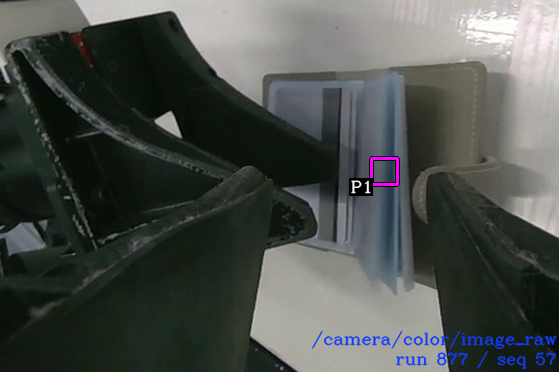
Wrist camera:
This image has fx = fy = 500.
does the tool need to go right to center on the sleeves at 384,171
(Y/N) Y.
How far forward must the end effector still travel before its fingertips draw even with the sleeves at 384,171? Around 3.8 centimeters.
